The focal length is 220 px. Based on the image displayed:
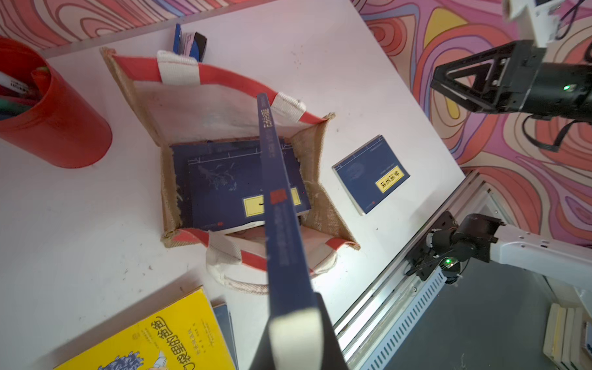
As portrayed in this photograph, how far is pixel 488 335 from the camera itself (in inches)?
22.28

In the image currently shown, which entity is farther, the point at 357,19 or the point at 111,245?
the point at 357,19

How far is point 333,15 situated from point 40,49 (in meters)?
0.691

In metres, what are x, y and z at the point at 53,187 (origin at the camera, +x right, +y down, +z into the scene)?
(-0.401, 0.004, 0.358)

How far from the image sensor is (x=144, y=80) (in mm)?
236

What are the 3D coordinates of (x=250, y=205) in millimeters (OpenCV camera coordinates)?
(-74, 31, 356)

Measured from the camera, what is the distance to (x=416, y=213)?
58.7cm

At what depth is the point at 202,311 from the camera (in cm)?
35.3

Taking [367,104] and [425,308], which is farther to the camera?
[367,104]

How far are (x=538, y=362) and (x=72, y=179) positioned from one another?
1.155 m

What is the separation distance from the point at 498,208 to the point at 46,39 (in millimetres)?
1192

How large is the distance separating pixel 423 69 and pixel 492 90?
1.680 ft

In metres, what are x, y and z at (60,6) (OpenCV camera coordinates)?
(-0.417, -0.297, 0.382)

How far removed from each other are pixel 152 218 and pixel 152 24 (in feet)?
1.368

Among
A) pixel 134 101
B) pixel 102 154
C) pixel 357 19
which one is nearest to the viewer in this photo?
pixel 134 101

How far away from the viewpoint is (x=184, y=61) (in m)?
0.224

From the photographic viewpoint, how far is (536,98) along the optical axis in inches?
10.57

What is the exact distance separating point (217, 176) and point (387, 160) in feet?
1.450

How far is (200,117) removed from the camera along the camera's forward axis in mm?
336

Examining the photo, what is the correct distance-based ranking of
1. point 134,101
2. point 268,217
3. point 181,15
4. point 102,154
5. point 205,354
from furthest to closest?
1. point 181,15
2. point 102,154
3. point 205,354
4. point 134,101
5. point 268,217

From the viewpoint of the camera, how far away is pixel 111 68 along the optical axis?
0.215m

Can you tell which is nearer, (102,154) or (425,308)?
(102,154)

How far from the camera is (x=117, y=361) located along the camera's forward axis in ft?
1.018
